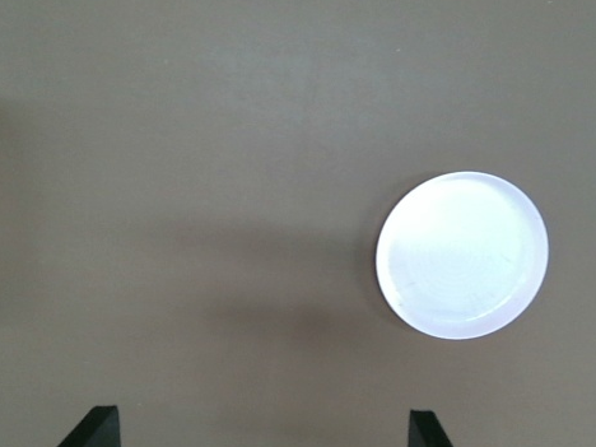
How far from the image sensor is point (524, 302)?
544 mm

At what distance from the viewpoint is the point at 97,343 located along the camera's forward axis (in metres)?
0.57

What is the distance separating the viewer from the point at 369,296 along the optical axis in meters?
0.56

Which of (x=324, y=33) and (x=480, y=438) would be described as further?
(x=480, y=438)

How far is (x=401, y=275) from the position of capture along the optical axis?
54.5 centimetres

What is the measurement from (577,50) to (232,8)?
36.2cm

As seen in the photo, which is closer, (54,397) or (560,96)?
(560,96)

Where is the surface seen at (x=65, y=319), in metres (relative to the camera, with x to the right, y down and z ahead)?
(-0.267, 0.110, 0.561)

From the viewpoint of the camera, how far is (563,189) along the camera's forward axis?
1.762 feet

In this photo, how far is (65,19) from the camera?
51.6 cm

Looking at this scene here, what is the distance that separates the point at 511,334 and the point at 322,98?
342mm

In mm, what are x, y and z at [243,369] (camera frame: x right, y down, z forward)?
(-63, 171, 569)

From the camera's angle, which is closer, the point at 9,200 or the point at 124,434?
the point at 9,200

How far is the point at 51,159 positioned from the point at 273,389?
357 millimetres

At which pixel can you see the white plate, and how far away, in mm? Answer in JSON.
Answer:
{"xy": [462, 257], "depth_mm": 544}

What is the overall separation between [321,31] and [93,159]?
278 millimetres

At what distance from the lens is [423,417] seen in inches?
5.60

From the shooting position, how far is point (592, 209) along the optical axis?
1.772ft
